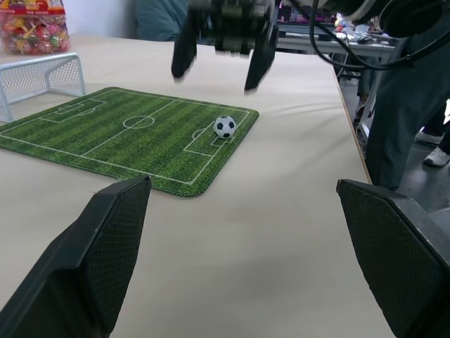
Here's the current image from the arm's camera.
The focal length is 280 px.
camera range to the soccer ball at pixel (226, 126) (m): 0.282
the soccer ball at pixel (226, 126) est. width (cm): 2.2
